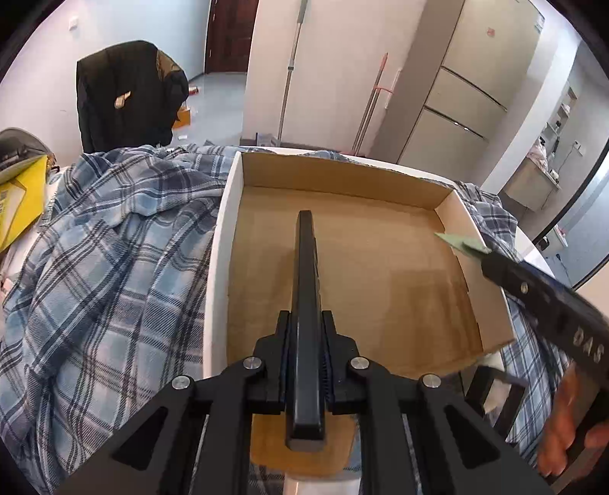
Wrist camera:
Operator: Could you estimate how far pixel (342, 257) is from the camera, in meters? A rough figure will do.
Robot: From the lens, pixel (342, 257) is about 0.19 m away.
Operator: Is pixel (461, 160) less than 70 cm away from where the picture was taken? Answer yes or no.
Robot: no
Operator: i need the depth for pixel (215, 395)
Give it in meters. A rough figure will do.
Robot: The distance between the lens and pixel (215, 395) is 0.06 m.
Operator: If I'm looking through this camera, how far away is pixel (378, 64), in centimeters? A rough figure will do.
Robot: Pixel (378, 64) lies at roughly 109 cm from the camera.
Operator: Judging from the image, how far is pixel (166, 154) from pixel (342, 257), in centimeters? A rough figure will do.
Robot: A straight line from pixel (166, 154) to pixel (342, 257) would be 22 cm long.
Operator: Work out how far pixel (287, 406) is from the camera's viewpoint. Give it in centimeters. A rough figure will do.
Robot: In camera coordinates, pixel (287, 406) has a depth of 7 cm.
